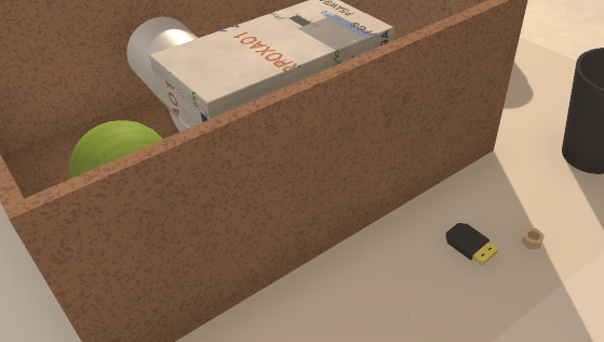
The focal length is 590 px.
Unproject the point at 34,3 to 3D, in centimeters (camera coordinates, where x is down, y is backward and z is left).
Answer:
(-14.7, -54.2, 23.5)

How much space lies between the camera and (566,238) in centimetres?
48.9

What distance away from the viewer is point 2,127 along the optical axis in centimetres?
58.9

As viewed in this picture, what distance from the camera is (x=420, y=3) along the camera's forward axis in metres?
0.561

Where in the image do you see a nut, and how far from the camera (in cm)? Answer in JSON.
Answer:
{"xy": [535, 235], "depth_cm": 48.9}

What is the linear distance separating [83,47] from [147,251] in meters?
0.297

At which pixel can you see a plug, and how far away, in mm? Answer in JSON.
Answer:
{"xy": [470, 242], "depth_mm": 482}

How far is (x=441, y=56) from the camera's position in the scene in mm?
440

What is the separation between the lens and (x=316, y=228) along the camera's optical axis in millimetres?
469

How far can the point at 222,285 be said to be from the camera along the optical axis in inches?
17.24

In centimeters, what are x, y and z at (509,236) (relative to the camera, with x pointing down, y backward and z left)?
(5.7, -49.5, -18.0)

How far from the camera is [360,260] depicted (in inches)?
19.15

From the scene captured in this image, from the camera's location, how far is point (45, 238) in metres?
0.326

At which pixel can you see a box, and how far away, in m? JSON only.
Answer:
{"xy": [263, 56], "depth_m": 0.423}
